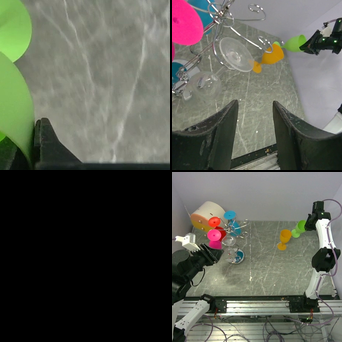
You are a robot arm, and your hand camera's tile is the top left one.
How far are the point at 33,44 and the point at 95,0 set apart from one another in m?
0.09

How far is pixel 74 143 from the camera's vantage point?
0.36m

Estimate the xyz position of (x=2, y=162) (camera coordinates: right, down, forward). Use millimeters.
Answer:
(-24, 23, 84)

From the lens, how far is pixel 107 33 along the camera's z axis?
339 mm

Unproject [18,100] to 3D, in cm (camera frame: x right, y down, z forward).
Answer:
(-2.9, 0.7, 12.5)

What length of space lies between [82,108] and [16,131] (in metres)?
0.25

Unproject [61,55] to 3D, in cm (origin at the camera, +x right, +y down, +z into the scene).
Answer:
(-2.9, -3.5, 34.6)

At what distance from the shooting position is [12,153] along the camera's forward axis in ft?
0.30

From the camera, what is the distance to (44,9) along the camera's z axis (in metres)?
0.34

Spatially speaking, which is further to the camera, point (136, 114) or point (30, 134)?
point (136, 114)

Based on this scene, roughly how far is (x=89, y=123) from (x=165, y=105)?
0.09m

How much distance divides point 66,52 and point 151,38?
0.10 m

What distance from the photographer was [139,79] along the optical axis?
0.35 m

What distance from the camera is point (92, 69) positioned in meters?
0.35

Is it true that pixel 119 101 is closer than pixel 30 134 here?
No

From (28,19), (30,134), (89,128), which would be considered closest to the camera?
(30,134)

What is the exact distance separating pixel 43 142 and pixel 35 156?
0.01m

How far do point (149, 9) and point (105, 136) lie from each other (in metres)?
0.15

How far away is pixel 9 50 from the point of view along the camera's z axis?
24.2 centimetres

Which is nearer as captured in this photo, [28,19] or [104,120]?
[28,19]

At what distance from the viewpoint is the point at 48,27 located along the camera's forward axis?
34.1 cm

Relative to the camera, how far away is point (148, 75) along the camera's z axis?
1.134 ft

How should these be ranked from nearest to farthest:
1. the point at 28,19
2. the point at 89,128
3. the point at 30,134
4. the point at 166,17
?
1. the point at 30,134
2. the point at 28,19
3. the point at 166,17
4. the point at 89,128
